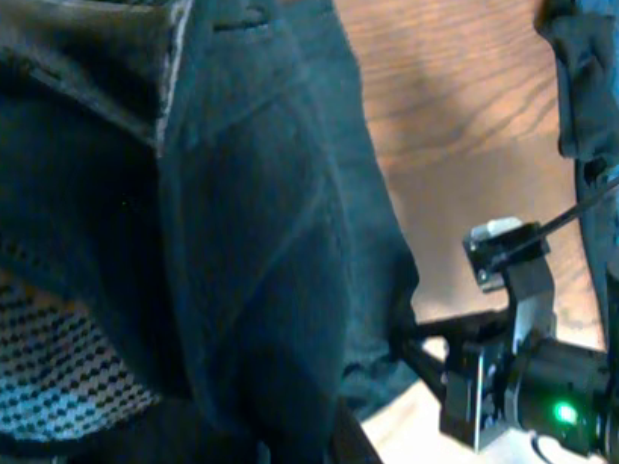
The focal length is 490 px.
Of the pair point (348, 145) and point (433, 185), the one farther out is point (433, 185).
The z-distance from the camera to point (525, 105) is 486 mm.
The depth of point (515, 363) is 281 mm.
